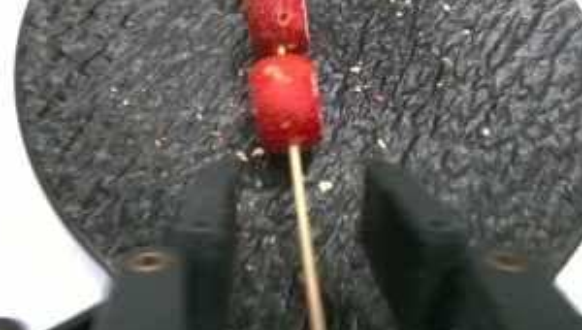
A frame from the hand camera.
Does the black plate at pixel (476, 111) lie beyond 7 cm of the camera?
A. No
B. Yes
B
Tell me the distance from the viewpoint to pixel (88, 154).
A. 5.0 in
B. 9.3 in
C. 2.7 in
A
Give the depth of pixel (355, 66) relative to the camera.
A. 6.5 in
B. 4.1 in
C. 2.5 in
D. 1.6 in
A
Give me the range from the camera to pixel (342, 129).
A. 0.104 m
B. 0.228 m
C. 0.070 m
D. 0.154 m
D
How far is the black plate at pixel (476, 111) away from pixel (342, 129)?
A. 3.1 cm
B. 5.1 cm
B
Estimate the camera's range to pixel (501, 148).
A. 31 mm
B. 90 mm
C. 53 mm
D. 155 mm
D
